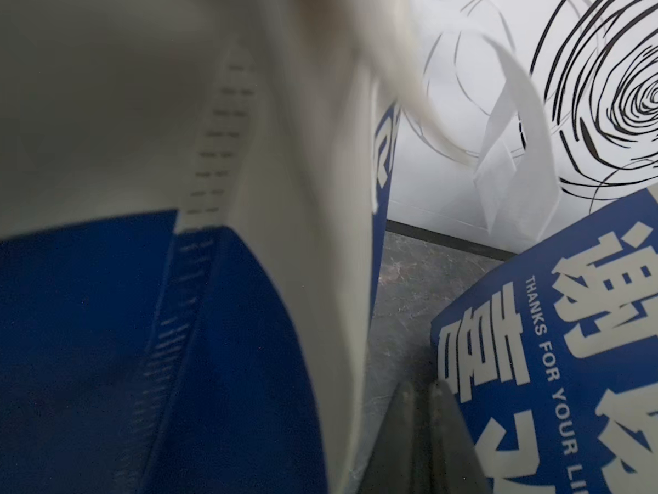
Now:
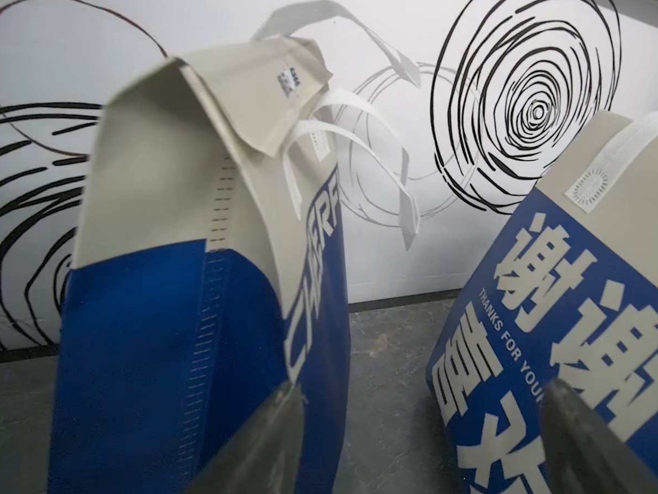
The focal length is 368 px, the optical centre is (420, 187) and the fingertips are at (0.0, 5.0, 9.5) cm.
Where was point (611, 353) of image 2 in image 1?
out of view
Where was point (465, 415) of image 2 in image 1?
[465, 403]
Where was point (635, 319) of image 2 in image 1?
out of view
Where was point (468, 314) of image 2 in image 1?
[504, 295]
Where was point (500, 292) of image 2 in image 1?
[555, 293]
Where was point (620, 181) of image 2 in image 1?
out of view
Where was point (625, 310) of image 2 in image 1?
out of view
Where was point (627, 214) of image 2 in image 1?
out of view
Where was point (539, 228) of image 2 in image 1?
[636, 242]
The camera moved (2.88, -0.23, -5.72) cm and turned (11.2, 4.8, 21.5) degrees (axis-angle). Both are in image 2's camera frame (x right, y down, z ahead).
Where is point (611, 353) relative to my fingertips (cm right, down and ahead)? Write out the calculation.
Match in image 1: out of view, so can't triangulate
Depth ≈ 19.7 cm
Right of the camera ≈ 10.2 cm
Down from the camera ≈ 8.3 cm
Offset = (right, down, depth) - fingertips = (10.2, 8.3, 19.7) - (0.0, 5.0, 9.5) = (10.2, 3.3, 10.2) cm
Is that point where the fingertips would close? no
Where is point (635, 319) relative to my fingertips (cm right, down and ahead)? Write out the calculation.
Match in image 1: out of view, so can't triangulate
Depth ≈ 19.7 cm
Right of the camera ≈ 11.5 cm
Down from the camera ≈ 6.6 cm
Offset = (right, down, depth) - fingertips = (11.5, 6.6, 19.7) - (0.0, 5.0, 9.5) = (11.5, 1.6, 10.2) cm
Is that point where the fingertips would close? no
